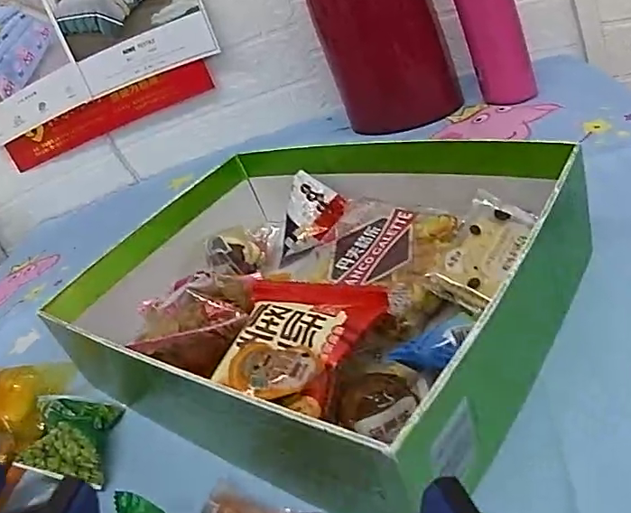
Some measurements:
**Question:** So which is further, pixel (93, 454) or pixel (25, 207)? Reply in plain English.
**Answer:** Comparing pixel (93, 454) with pixel (25, 207), the object at greater depth is pixel (25, 207).

**Question:** Which is the closer of the two, pixel (49, 465) or pixel (51, 217)? Reply in plain English.
**Answer:** Depth-wise, of pixel (49, 465) and pixel (51, 217), the nearer is pixel (49, 465).

**Question:** I'm wondering how far pixel (51, 217) is from pixel (357, 469). Reply in plain English.
**Answer:** Pixel (357, 469) and pixel (51, 217) are 80.5 cm apart.

**Question:** How much is the distance from pixel (109, 291) to pixel (49, 465)? Reply in plain English.
**Answer:** The straight-line distance between pixel (109, 291) and pixel (49, 465) is 13.5 cm.

**Question:** From where this photo was taken, how far away is pixel (155, 48)? Reply in plain English.
**Answer:** From where the picture was taken, pixel (155, 48) is about 66.2 cm away.

**Question:** From this vantage point, how far off is pixel (109, 291)? Reply in plain English.
**Answer:** Judging by eye, pixel (109, 291) is 36.8 cm from the camera.

**Question:** Please estimate how far pixel (25, 207) lies from pixel (155, 48). Reply in plain English.
**Answer:** Pixel (155, 48) lies at a distance from pixel (25, 207) of about 36.3 cm.

**Question:** At what distance from the camera does pixel (357, 469) appear? Reply in plain English.
**Answer:** Measured from the camera, pixel (357, 469) is 16.6 cm away.

